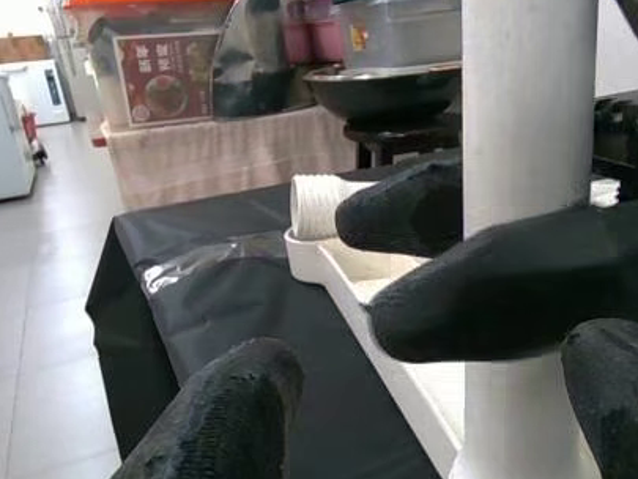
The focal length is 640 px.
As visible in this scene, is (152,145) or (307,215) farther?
(152,145)

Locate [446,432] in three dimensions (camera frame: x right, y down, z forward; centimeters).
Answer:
(5.5, 8.3, 26.8)

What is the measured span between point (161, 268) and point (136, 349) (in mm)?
270

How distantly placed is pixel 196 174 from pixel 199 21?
317 millimetres

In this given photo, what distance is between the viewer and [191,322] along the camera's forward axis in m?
0.478

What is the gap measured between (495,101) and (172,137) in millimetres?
1312

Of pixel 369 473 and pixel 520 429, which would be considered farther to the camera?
pixel 369 473

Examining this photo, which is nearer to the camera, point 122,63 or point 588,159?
point 588,159

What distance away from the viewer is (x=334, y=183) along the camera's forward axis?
508mm

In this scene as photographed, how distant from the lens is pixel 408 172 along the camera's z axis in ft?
0.736

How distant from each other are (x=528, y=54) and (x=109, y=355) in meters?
0.767

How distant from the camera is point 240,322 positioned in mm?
466

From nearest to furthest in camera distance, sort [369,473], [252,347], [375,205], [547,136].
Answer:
[252,347], [547,136], [375,205], [369,473]

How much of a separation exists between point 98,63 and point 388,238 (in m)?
1.322

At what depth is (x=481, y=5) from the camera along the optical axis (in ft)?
0.524

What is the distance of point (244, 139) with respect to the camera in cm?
146.0

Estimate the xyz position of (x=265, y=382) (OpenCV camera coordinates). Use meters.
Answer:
(-0.007, 0.019, 0.084)

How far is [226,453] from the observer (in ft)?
0.230

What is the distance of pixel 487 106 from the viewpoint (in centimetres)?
16.4

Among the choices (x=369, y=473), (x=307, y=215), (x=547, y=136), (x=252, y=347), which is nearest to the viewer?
(x=252, y=347)

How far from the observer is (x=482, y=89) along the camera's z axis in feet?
0.539

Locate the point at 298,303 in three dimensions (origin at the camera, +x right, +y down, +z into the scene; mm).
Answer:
(-14, 48, 483)

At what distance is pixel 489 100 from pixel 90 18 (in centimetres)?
136.6
